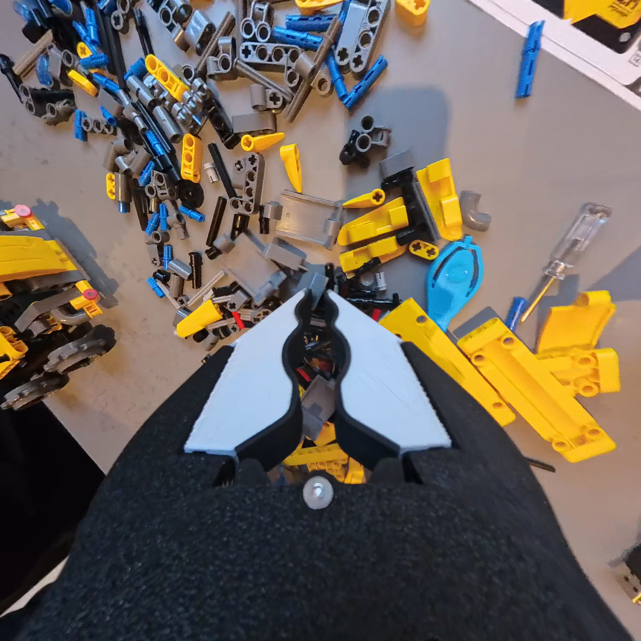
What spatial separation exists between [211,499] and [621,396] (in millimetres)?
207

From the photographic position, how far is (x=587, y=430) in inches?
5.39

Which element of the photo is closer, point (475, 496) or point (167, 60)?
point (475, 496)

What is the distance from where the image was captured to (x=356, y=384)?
0.264 feet

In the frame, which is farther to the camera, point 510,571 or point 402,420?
point 402,420

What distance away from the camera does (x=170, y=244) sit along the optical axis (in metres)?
0.182

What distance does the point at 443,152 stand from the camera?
13.1cm

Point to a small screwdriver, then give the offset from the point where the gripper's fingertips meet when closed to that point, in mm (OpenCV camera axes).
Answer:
(569, 249), offset (118, -20, -25)

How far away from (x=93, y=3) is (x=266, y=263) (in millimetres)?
161

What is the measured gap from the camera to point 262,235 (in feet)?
0.541

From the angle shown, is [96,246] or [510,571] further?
[96,246]

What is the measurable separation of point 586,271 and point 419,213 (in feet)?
0.282

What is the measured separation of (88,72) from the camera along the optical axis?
153 millimetres

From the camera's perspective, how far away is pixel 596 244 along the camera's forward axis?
0.419ft

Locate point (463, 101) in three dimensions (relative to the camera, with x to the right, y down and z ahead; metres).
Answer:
(0.065, -0.100, 0.123)

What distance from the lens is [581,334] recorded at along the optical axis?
0.135 metres

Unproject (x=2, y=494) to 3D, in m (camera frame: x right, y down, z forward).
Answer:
(-0.363, 0.199, 0.306)

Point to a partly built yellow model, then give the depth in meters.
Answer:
(34, 277), 0.166 meters

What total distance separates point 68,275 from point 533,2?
11.12 inches
